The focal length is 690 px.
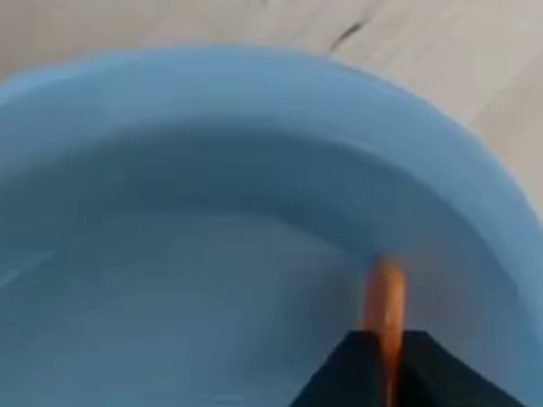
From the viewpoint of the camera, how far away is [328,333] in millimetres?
118

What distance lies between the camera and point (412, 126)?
12.0 centimetres

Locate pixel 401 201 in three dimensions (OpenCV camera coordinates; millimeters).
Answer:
(23, 0, 122)

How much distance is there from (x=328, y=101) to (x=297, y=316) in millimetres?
36

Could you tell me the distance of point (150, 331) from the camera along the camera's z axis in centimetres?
10.3

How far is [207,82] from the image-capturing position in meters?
0.102

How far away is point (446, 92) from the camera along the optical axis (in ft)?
0.399

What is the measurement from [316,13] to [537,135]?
54mm

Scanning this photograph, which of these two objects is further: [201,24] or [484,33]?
[484,33]

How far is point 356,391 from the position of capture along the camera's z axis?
0.082m

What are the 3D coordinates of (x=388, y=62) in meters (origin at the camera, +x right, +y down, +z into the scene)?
(0.020, -0.023, 0.115)

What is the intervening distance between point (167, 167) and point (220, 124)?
1.0 cm

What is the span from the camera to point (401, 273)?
12.4 centimetres

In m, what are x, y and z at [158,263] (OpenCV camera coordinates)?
(-0.017, 0.009, 0.103)

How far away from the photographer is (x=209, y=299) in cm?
10.7

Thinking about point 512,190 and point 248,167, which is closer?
point 248,167

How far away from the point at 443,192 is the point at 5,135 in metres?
0.075

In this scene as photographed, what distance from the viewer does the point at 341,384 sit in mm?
84

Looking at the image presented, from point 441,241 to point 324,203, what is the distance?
0.089ft

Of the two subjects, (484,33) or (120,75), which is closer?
(120,75)
